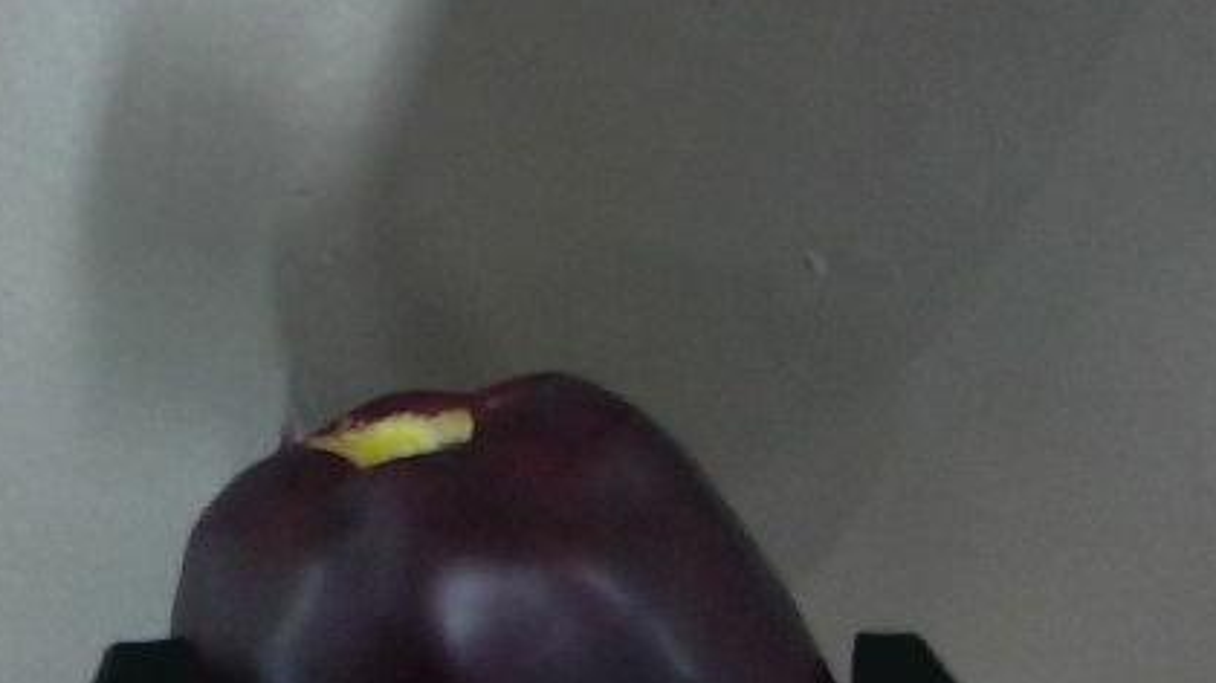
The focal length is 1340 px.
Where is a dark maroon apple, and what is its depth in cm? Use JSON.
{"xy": [508, 661], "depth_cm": 13.0}
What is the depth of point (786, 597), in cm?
14.4
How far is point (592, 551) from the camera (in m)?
0.133
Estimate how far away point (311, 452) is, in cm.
14.8
